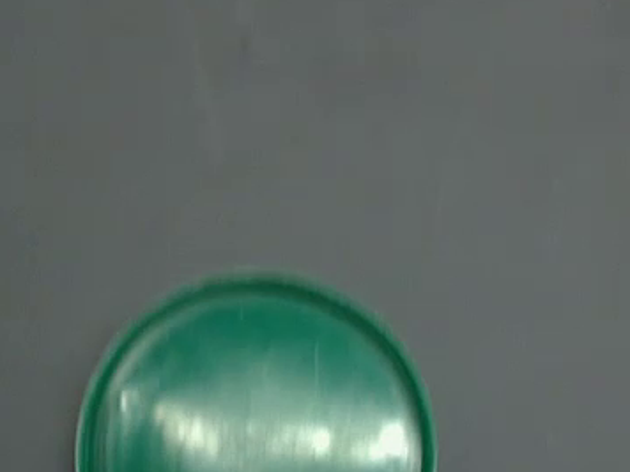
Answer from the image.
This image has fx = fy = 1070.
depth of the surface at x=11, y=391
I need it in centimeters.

26.9 centimeters

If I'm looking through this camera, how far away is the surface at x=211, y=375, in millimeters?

270 millimeters

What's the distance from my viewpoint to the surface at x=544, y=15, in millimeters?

320 millimeters

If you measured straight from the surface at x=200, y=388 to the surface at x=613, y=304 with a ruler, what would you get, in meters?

0.113 meters

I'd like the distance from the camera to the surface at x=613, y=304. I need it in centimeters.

28.8 centimeters

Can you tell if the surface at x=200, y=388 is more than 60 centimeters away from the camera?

nope

